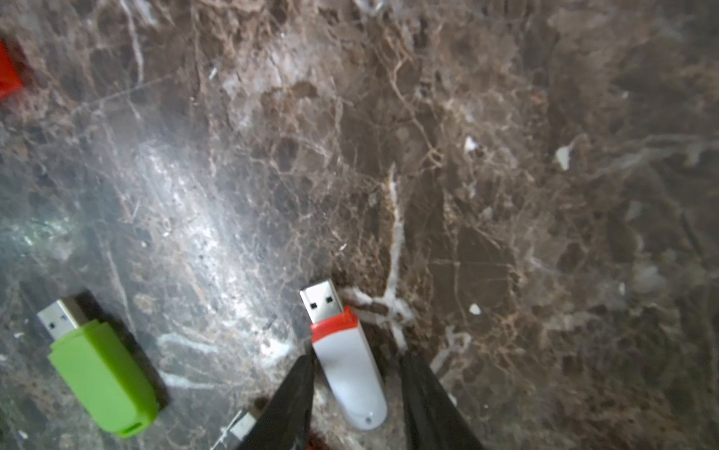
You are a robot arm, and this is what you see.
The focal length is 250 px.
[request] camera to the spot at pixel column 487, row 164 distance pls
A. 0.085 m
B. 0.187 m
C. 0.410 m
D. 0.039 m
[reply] A.
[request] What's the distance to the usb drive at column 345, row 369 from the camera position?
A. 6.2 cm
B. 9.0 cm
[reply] B.
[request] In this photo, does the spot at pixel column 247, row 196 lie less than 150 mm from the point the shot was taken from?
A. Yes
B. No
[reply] A.
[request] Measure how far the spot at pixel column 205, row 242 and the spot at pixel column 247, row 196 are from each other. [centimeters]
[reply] 2.3 cm
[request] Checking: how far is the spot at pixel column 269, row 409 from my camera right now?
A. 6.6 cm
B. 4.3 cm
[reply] A.
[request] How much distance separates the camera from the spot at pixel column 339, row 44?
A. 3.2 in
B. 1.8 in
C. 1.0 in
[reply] A.
